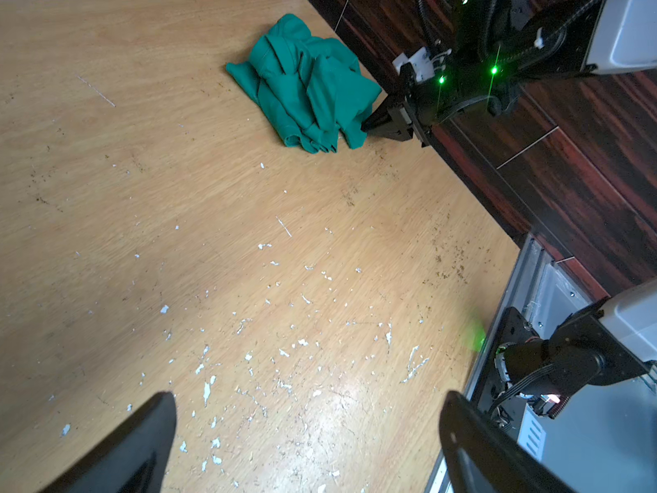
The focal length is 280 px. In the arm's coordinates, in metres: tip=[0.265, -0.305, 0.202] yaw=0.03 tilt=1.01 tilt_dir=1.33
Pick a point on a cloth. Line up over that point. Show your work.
Cloth: pixel (299, 76)
Going straight down, the gripper lands at: (213, 406)
Offset right in the image: about 0.064 m
Offset up in the image: about 0.403 m
Image right, in the arm's axes = (cos(yaw), sin(yaw)) = (cos(0.03), sin(0.03)) = (1.000, 0.030)
Image up, in the arm's axes = (-sin(yaw), cos(yaw)) = (-0.030, 1.000)
Move = offset right * image right + offset up * image up = 0.064 * (1.000, 0.030) + 0.403 * (-0.030, 1.000) = (0.052, 0.405) m
Goal = tip + move = (0.265, -0.305) + (0.052, 0.405) = (0.317, 0.100) m
Distance to move = sqrt(0.052^2 + 0.405^2) = 0.408 m
Lined up already (within 0.02 m)? 0.408 >= 0.02, so no
